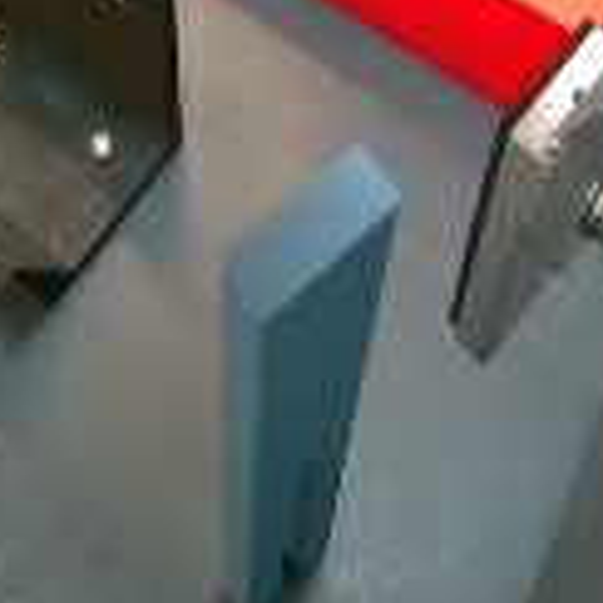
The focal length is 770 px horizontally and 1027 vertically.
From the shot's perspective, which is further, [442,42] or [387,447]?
[442,42]

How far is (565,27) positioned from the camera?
0.350 m

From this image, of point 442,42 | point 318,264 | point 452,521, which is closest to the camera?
point 318,264

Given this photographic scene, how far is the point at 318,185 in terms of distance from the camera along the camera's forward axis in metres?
0.169

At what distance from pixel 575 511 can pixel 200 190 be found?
19.0 cm

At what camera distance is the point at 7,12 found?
0.384 m

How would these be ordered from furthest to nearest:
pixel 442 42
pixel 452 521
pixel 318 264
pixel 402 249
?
pixel 442 42, pixel 402 249, pixel 452 521, pixel 318 264

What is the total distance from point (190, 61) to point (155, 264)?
0.320 feet

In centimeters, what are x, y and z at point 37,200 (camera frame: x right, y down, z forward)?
(-11.9, -3.4, 34.1)

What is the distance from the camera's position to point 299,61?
0.399 m

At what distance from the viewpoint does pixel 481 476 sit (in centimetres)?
30.9

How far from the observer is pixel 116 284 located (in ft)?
1.094

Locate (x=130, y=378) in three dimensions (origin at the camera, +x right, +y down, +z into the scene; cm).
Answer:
(-7.0, 2.3, 31.5)

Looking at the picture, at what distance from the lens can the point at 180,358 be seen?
1.051ft

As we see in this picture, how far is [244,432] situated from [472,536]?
0.467ft

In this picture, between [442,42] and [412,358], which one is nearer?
[412,358]

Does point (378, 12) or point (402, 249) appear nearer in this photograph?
point (402, 249)

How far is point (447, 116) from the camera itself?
391mm

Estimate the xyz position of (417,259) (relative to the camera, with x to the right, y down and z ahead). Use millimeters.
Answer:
(52, -14, 351)

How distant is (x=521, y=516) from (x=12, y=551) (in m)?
0.193

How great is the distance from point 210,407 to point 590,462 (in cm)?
14.9

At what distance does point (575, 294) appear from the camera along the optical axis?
35.0 cm

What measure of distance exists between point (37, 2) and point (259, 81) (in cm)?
11.3
